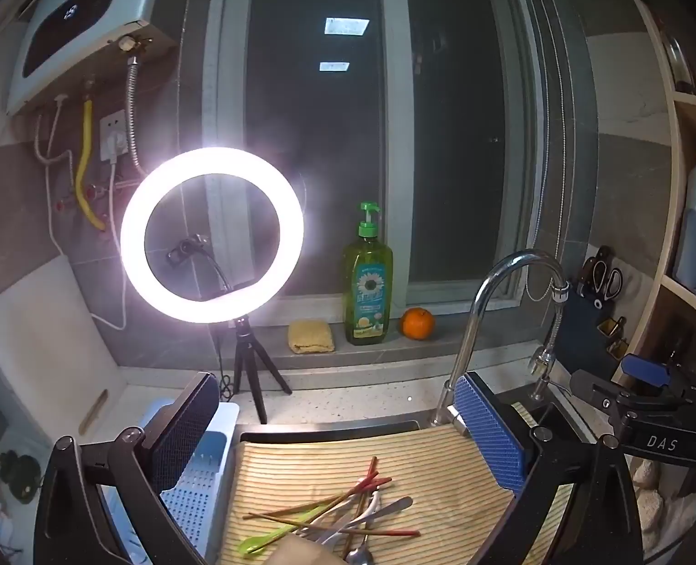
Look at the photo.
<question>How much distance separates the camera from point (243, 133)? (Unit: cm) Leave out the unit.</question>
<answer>46.4</answer>
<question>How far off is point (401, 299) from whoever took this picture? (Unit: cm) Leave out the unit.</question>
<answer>64.6</answer>
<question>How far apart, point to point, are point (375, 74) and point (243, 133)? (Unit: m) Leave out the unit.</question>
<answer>0.292</answer>
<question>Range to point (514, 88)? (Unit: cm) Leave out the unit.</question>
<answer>50.2</answer>
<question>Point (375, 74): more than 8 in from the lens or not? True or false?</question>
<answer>True.</answer>
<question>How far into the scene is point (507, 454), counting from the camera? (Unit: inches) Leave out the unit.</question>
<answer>2.4</answer>
